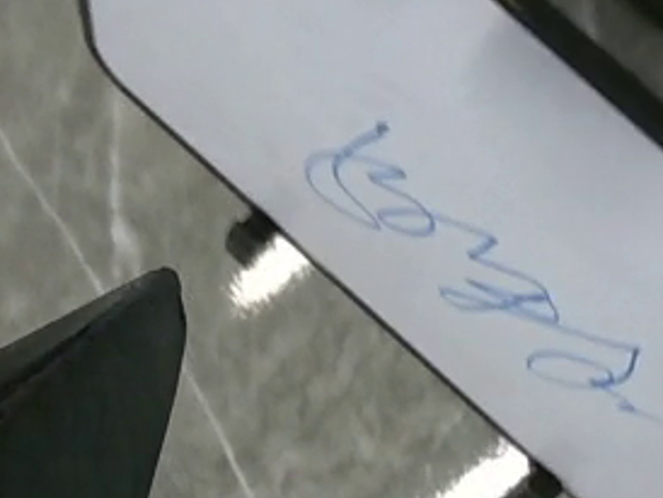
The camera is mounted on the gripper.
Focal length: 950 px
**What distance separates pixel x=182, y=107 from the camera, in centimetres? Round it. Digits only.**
34

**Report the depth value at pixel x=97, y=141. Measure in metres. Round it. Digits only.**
0.42

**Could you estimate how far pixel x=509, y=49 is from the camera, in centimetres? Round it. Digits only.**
18

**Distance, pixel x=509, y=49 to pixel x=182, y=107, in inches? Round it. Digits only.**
7

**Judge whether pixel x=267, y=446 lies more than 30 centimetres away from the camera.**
Yes

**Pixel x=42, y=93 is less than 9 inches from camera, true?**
No

